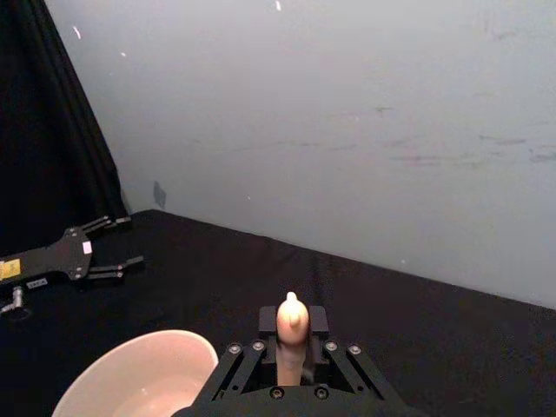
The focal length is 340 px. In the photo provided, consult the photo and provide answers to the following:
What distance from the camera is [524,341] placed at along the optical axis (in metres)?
0.33

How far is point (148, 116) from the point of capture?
2.436 feet

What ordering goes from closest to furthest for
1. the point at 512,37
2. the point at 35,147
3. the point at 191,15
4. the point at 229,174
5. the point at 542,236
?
the point at 512,37, the point at 542,236, the point at 191,15, the point at 229,174, the point at 35,147

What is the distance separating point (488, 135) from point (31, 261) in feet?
1.64

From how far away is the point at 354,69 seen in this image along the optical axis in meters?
0.40

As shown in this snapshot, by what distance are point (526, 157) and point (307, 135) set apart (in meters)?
0.26

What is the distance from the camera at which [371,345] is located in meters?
0.36

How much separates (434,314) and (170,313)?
1.104 feet

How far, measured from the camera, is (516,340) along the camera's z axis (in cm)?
32.9

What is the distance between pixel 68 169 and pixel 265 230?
65.8cm

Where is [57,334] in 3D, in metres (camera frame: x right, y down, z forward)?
(-0.301, 0.174, 0.468)

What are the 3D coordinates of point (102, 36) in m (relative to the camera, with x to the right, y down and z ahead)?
(-0.372, -0.372, 0.729)

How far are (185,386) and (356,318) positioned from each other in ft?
0.65

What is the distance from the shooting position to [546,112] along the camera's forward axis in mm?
303

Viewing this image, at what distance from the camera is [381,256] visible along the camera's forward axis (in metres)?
0.49

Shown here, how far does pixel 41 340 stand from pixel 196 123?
419mm

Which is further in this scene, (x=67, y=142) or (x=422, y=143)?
(x=67, y=142)

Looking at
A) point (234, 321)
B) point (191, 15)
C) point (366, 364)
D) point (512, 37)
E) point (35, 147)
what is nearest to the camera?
point (366, 364)

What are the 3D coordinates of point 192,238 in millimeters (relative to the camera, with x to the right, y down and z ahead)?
(-168, 60, 689)

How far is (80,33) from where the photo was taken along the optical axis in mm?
787

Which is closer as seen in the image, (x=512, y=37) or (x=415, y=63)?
(x=512, y=37)

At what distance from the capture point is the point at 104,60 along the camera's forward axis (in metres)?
0.77

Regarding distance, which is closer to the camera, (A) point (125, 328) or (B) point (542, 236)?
(B) point (542, 236)
